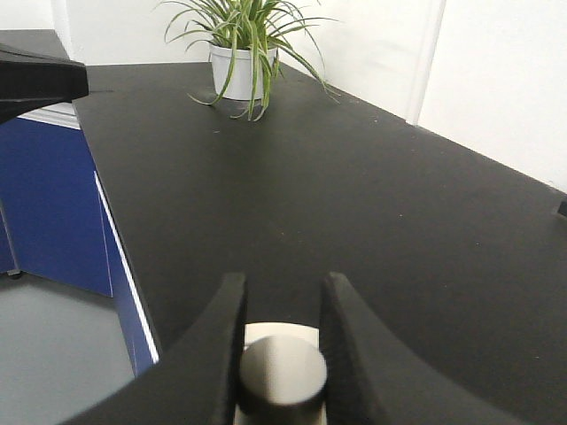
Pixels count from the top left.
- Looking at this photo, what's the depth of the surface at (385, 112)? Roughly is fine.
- It's 114 cm away.
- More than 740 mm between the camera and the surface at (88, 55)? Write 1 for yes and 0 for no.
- 1
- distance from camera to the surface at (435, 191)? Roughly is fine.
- Estimated at 75 cm.
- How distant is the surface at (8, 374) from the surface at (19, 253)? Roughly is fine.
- Around 38 cm.
